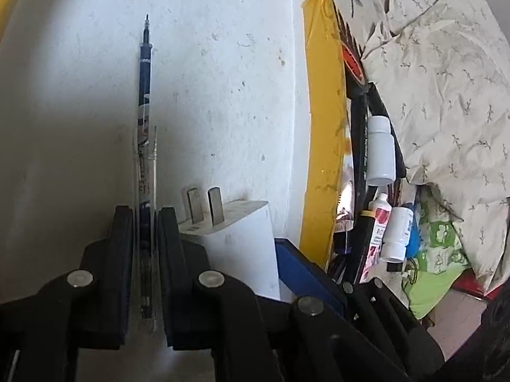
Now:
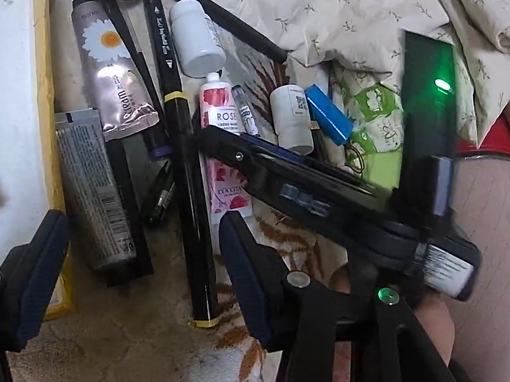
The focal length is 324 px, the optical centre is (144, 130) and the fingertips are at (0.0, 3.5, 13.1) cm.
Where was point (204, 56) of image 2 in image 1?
[383, 178]
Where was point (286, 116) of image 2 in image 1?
[398, 233]
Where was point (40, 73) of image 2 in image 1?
[324, 179]
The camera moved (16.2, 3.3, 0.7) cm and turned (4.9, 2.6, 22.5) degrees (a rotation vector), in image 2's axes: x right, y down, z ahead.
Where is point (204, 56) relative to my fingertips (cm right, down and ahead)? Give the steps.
Match in image 1: (383, 178)
Lens distortion: too large to triangulate
Depth by eye ~ 22.6 cm
Right of the camera ~ 4.3 cm
Down from the camera ~ -5.3 cm
From the fingertips = (right, down, depth) - fingertips = (4.3, -5.3, 22.6) - (0.0, 3.5, 13.1) = (4.3, -8.8, 9.5) cm
If I closed now, would that point be between the fingertips? no
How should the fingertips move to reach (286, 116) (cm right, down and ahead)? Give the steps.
Match in image 1: (398, 233)
Lens distortion: too large to triangulate
Depth by eye ~ 24.9 cm
Right of the camera ~ 11.7 cm
Down from the camera ~ -1.2 cm
From the fingertips = (right, down, depth) - fingertips = (11.7, -1.2, 24.9) - (0.0, 3.5, 13.1) = (11.7, -4.7, 11.8) cm
If I closed now, would that point be between the fingertips? no
